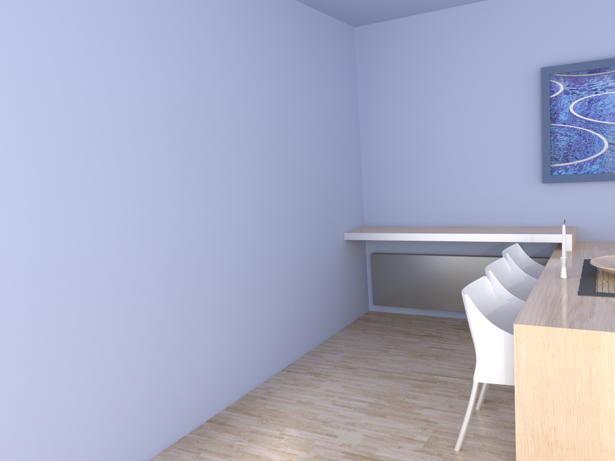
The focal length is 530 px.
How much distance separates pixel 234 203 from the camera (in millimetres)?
3372

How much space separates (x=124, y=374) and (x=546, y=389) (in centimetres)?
195

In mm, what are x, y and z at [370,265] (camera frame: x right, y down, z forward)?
(610, 336, 5176)

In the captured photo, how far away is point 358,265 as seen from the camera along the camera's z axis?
503cm

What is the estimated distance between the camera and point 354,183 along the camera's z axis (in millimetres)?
4931

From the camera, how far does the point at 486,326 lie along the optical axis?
8.28 feet

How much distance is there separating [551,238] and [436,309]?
4.21 feet

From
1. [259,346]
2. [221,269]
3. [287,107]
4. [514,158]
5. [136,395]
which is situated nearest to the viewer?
[136,395]

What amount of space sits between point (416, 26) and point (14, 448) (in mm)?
4226

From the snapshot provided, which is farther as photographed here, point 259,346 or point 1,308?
point 259,346

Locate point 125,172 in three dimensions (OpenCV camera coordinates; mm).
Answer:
(-892, -285, 2616)

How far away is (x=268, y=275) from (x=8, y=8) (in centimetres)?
219

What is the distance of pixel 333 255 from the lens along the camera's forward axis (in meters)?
4.58

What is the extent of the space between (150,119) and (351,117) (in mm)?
2494

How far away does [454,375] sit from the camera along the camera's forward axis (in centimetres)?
357

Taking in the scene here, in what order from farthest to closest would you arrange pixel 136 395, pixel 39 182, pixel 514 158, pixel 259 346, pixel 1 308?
pixel 514 158
pixel 259 346
pixel 136 395
pixel 39 182
pixel 1 308

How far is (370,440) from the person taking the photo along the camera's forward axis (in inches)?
110

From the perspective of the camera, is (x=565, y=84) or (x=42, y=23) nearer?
(x=42, y=23)

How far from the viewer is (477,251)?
15.3ft

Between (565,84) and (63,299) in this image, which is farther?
(565,84)

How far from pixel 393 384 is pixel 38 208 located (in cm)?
238

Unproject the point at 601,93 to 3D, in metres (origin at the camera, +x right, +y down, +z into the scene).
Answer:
(2.19, -1.02, 3.98)

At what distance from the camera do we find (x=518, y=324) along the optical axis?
2.30 m
